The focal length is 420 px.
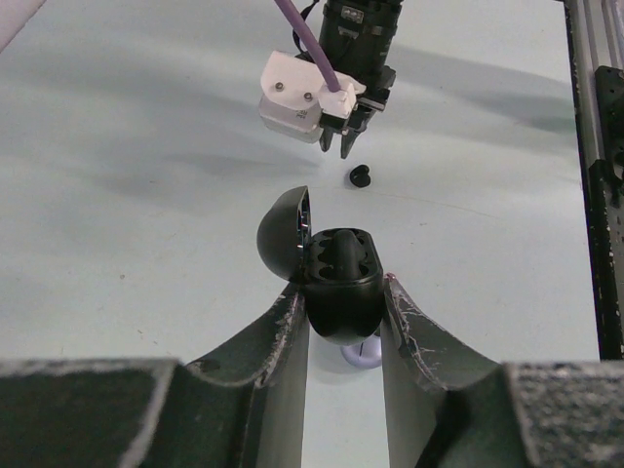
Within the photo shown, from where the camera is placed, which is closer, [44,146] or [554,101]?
[44,146]

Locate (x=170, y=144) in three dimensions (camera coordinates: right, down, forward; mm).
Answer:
(-153, -97, 474)

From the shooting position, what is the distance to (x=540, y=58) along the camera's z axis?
0.564 metres

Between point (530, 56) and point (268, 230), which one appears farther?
point (530, 56)

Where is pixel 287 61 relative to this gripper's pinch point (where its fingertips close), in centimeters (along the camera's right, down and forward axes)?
(-2.9, -13.2, 12.9)

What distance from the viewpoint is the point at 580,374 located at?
3.1 cm

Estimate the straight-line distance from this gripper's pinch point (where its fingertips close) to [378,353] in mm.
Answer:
222

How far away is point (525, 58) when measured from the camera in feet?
1.845

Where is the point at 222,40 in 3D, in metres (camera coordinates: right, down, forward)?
(-0.114, -0.250, 0.553)

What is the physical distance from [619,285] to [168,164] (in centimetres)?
48.9

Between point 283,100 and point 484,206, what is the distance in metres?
0.275

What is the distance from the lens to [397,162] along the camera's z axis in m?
0.471

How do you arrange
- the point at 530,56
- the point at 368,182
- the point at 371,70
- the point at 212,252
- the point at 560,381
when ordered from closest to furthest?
the point at 560,381 → the point at 371,70 → the point at 212,252 → the point at 368,182 → the point at 530,56

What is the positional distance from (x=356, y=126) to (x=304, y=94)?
67 millimetres

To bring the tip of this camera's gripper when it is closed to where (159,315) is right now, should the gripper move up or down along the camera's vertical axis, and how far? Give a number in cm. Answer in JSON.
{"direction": "down", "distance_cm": 5.3}

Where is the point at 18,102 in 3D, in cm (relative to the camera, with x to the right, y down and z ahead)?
(-32.3, -14.5, 49.4)

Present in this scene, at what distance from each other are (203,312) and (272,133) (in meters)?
0.216

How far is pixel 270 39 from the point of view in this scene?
557 mm

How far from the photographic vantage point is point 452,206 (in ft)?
1.460

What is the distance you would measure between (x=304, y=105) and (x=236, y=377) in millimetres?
231

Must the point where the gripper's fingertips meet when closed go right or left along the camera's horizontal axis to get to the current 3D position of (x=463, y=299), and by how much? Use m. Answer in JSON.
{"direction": "right", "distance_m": 0.134}

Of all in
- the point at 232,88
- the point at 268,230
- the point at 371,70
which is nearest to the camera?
the point at 268,230

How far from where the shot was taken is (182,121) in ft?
1.603

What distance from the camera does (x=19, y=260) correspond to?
0.408 meters

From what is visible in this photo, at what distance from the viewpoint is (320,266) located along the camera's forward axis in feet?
0.416

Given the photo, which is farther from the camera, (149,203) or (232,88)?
(232,88)

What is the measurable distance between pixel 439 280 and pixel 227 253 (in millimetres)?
208
